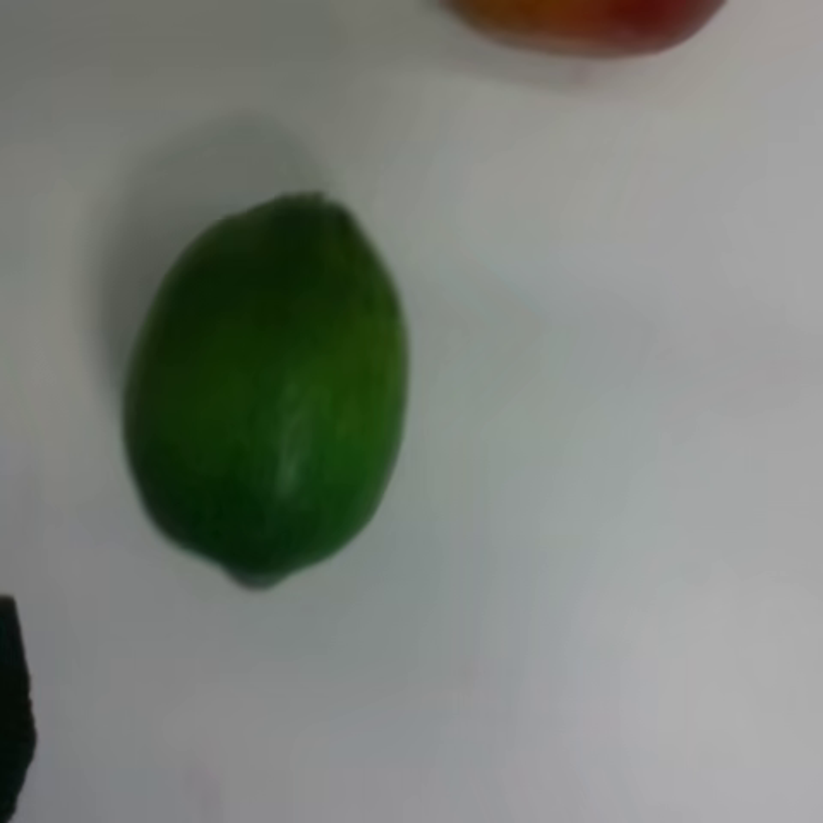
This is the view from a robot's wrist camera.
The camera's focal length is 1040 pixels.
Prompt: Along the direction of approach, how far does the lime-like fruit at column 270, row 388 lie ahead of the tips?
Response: About 8.6 centimetres.

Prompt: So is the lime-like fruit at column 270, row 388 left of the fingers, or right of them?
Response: Left.

